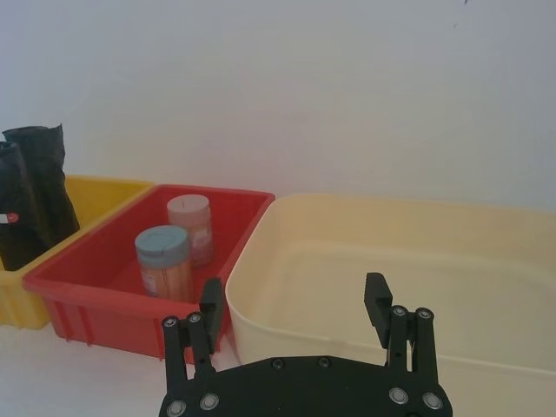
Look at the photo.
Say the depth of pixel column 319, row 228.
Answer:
approximately 45.7 centimetres
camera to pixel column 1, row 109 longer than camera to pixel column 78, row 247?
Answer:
yes
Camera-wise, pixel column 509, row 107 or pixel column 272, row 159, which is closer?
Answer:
pixel column 509, row 107
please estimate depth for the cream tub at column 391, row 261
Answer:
approximately 43.7 centimetres
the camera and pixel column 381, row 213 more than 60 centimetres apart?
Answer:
no
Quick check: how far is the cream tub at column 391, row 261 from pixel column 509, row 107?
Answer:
approximately 23.6 centimetres
